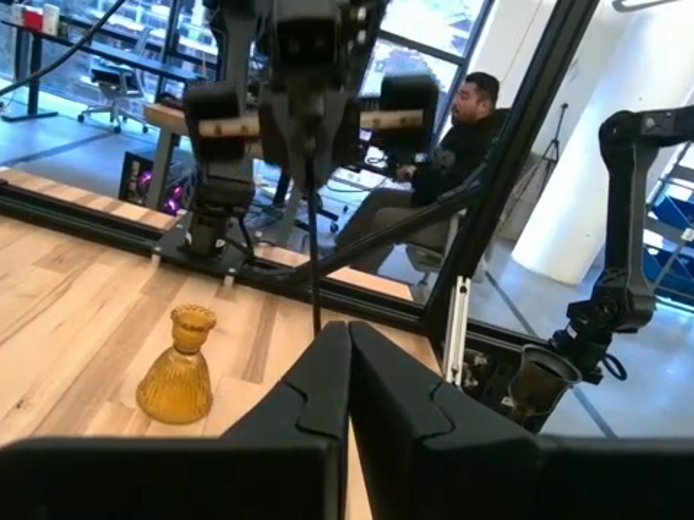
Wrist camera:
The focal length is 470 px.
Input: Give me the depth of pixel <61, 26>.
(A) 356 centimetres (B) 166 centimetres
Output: (A)
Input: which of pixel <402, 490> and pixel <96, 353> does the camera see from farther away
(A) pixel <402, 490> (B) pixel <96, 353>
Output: (B)
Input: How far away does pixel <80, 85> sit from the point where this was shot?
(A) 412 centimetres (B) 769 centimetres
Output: (A)
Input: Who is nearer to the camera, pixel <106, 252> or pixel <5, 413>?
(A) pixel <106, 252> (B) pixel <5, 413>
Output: (B)
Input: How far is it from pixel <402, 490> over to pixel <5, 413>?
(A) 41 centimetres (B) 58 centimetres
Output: (A)
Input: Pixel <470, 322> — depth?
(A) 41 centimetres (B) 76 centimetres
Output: (B)
